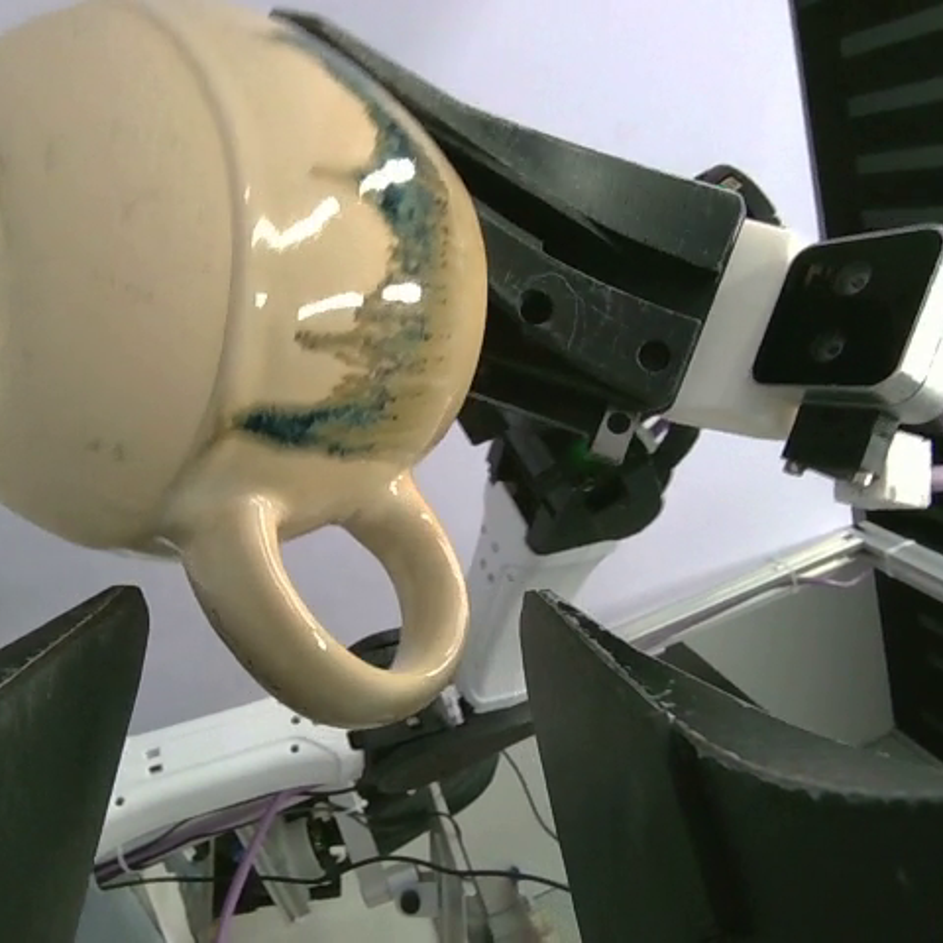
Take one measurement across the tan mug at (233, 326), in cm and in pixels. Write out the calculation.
Real span: about 8.8 cm
Edge pixels: (82, 542), (392, 103)
Apparent span = sqrt((392 - 82)^2 + (542 - 103)^2) = 537 px
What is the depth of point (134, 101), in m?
0.10
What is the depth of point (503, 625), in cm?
44.4
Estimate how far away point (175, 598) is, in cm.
76.8
